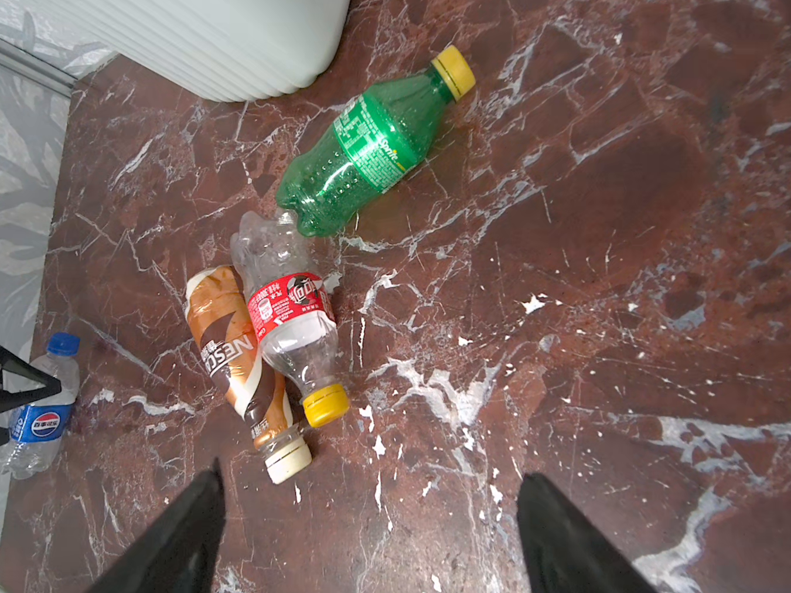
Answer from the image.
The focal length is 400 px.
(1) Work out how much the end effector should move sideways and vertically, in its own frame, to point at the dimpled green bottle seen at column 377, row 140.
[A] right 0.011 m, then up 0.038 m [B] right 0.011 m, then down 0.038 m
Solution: A
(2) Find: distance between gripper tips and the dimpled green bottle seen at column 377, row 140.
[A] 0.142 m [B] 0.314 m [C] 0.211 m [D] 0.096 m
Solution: C
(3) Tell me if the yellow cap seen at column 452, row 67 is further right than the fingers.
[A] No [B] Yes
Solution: B
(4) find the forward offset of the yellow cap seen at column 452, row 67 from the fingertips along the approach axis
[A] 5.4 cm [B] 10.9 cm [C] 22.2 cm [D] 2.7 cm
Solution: C
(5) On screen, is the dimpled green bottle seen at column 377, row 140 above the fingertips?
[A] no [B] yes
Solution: B
